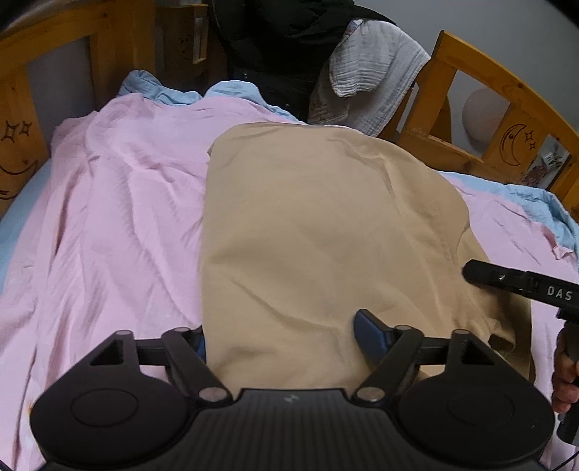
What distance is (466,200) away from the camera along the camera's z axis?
372 mm

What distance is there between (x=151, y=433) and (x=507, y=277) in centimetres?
25.4

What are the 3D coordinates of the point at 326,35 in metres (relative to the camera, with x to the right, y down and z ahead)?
(0.076, -0.515, 0.488)

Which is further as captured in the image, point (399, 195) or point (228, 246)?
point (399, 195)

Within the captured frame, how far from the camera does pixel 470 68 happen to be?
0.969ft

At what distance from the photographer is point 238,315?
0.123 metres

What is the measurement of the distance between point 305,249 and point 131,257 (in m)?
0.136

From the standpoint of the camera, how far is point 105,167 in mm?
214

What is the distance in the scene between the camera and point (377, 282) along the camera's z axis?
16.1 centimetres

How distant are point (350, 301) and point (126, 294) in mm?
154

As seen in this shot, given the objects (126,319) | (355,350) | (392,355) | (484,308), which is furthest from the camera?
(484,308)

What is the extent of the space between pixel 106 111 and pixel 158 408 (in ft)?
1.201

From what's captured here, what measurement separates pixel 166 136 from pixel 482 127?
91.37 inches

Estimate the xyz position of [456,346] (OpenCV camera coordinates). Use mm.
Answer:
(56, 33, 77)

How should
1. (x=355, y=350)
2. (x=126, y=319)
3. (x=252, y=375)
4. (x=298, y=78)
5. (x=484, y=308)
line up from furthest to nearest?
(x=298, y=78), (x=484, y=308), (x=126, y=319), (x=355, y=350), (x=252, y=375)

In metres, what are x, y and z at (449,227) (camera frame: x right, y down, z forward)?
(0.138, -0.022, 0.212)

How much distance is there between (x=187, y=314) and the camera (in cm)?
17.5

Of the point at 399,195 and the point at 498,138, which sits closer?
the point at 399,195

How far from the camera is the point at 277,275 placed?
0.453ft

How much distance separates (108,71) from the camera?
0.290 metres

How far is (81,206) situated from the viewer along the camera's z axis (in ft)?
0.662

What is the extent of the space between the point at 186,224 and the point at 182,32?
0.598 meters

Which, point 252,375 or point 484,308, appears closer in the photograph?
point 252,375
